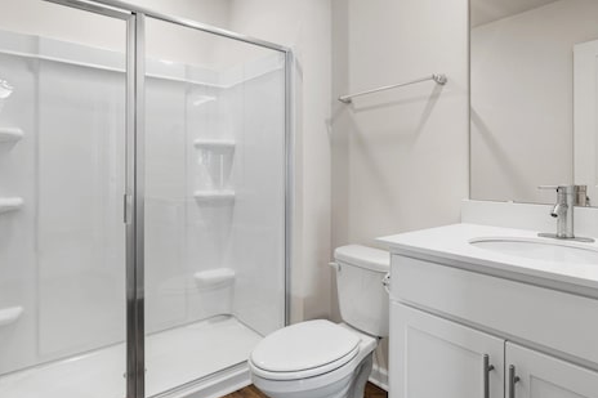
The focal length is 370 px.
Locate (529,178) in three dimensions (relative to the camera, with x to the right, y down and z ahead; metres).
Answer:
(0.87, -0.08, 1.32)

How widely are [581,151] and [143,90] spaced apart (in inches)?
72.0

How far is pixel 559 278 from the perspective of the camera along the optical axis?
0.79 meters

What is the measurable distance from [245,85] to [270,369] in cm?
165

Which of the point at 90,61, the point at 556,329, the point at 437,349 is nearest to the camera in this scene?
the point at 556,329

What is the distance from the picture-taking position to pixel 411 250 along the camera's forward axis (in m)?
1.10

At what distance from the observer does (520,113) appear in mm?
1336

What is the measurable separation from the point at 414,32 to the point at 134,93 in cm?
134

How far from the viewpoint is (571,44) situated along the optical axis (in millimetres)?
1190

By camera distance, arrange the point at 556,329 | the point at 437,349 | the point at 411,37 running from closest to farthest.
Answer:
the point at 556,329, the point at 437,349, the point at 411,37

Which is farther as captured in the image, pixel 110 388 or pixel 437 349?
pixel 110 388

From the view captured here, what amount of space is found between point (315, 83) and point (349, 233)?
2.91 ft

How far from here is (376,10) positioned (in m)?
1.84

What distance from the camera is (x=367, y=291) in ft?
5.34

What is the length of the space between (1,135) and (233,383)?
5.34 feet

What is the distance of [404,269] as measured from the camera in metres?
1.15

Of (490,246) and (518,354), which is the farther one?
(490,246)

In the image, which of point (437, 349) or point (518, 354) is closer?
point (518, 354)

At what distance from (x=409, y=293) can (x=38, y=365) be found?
1.97 m

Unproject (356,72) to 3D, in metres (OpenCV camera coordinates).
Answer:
(0.32, -0.70, 1.99)

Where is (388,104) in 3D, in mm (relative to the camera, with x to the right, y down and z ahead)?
(459, -480, 1816)

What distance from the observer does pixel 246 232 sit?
2399 mm

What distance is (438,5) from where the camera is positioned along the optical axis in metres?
1.56
